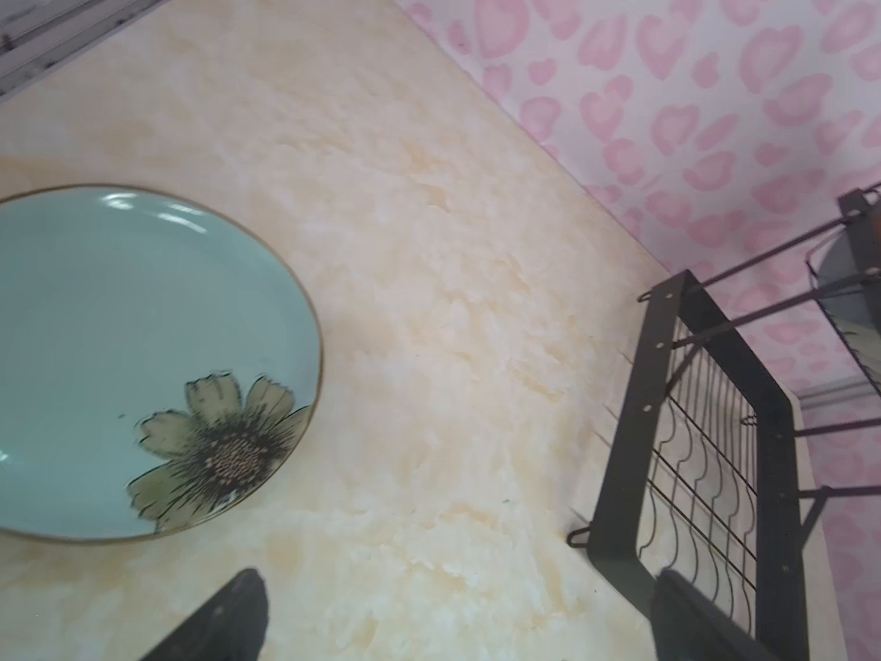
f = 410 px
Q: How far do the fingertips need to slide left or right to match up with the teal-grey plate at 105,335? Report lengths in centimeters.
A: 19.8 cm left.
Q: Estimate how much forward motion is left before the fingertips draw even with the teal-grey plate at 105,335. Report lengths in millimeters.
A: 157 mm.
